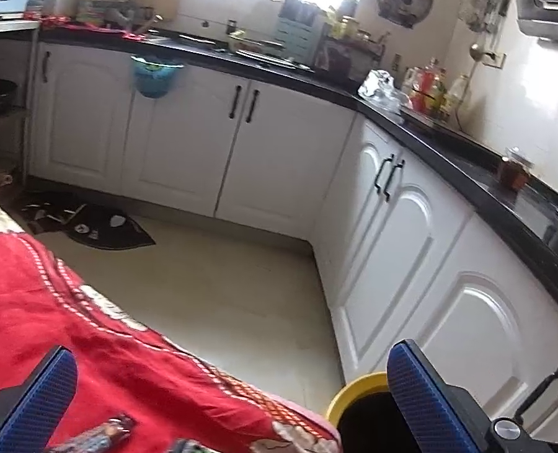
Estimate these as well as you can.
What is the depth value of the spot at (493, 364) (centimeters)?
50.9

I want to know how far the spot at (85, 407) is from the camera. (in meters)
0.236

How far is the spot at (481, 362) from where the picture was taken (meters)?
0.540

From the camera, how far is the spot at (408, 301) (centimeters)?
81.8

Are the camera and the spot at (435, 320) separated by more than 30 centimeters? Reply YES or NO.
YES

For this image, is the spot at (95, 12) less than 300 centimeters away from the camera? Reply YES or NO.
YES

